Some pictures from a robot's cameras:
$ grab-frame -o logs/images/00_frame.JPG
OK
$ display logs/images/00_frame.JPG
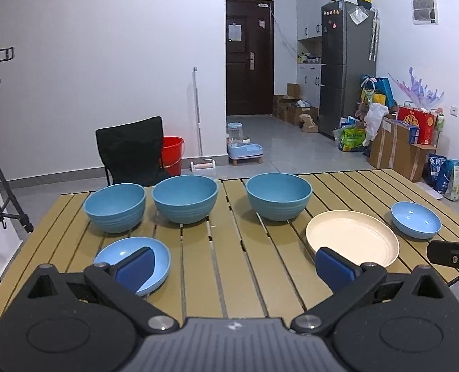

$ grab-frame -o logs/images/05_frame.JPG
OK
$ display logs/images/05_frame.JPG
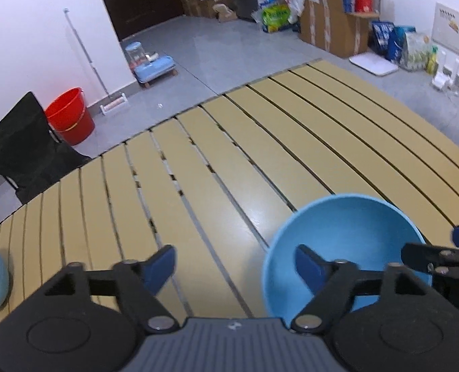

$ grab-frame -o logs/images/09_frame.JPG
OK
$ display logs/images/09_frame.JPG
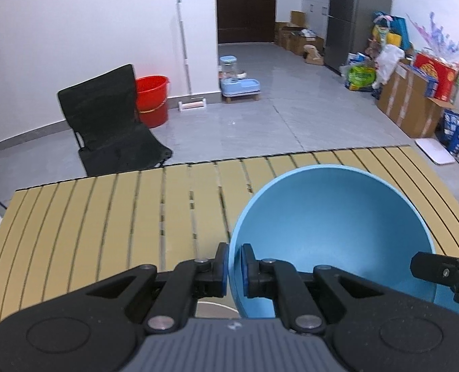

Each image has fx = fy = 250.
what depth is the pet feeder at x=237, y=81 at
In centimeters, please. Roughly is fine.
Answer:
182 centimeters.
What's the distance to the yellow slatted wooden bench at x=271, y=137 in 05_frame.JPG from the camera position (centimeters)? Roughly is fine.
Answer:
41 centimeters.
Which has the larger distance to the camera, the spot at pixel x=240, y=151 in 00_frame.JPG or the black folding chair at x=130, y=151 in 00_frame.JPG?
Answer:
The spot at pixel x=240, y=151 in 00_frame.JPG.
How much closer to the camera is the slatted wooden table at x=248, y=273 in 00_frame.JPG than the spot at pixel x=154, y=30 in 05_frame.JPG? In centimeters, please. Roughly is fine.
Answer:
258 centimeters.
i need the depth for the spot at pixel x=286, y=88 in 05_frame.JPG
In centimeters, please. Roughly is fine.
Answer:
49 centimeters.
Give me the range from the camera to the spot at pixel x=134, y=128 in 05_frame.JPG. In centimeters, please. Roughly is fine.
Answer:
141 centimeters.
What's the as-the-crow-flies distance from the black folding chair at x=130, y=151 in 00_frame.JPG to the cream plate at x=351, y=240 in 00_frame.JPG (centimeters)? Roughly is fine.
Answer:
108 centimeters.
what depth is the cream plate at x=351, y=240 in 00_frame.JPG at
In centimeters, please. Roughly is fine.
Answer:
46 centimeters.
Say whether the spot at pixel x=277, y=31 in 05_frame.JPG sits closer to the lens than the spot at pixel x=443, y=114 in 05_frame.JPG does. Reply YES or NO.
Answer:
NO.
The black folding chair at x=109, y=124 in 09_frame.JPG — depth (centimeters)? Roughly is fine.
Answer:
103 centimeters.
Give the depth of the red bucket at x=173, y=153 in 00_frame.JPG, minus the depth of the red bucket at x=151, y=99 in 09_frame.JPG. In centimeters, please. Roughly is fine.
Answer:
31 centimeters.
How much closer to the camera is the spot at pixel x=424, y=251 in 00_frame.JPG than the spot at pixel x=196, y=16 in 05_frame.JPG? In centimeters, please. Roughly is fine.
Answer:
260 centimeters.
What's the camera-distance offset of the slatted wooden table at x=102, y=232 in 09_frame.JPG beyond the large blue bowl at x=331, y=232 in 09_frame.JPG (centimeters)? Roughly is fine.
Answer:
25 centimeters.
